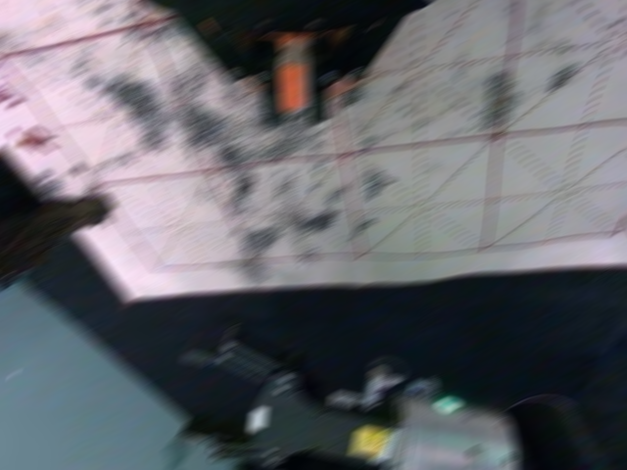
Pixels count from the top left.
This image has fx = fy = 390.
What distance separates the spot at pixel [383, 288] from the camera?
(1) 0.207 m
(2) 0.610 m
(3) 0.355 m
3
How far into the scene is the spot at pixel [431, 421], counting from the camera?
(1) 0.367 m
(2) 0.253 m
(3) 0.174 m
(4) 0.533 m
2
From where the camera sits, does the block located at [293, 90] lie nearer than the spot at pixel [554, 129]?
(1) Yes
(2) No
1
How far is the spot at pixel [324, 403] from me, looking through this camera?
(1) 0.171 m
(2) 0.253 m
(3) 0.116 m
2
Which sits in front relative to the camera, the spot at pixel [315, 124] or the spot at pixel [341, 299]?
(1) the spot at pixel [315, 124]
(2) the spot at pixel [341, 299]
1
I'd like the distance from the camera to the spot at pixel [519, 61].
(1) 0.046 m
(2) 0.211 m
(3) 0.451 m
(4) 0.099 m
2
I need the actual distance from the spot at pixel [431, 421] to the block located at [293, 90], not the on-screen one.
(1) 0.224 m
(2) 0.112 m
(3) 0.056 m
1
